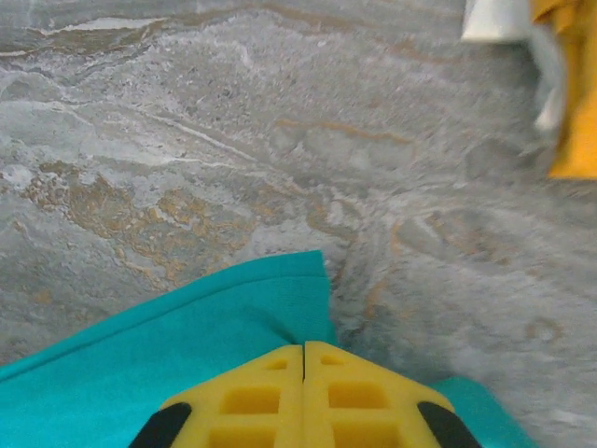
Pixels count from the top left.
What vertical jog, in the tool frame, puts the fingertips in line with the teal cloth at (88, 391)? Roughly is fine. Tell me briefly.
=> Jog 3 inches down.
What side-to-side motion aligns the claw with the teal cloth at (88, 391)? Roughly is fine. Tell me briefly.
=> Roughly 4 inches left.
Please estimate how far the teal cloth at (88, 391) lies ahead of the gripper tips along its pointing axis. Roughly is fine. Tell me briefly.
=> 2 inches ahead.
